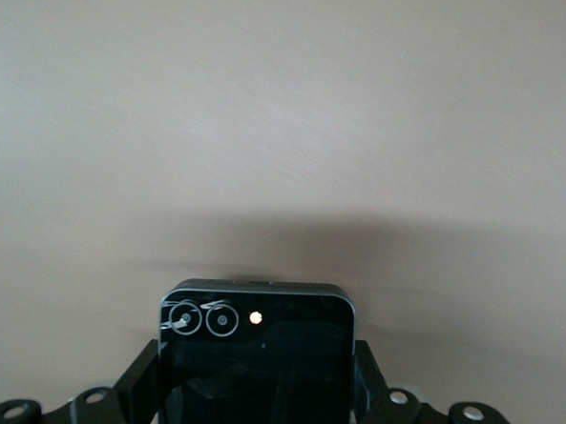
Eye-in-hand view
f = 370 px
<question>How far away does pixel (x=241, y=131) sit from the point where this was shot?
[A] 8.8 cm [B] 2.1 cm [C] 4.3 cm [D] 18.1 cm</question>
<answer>D</answer>
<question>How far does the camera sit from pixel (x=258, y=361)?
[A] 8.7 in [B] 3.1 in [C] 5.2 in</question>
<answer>C</answer>
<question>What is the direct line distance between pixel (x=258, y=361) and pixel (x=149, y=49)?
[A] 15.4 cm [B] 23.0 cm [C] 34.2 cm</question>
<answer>A</answer>
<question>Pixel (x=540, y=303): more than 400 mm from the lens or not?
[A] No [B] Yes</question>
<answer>A</answer>
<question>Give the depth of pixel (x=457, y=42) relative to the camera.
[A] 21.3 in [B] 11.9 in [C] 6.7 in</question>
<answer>C</answer>
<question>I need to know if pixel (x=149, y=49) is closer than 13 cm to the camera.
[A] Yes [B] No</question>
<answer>B</answer>
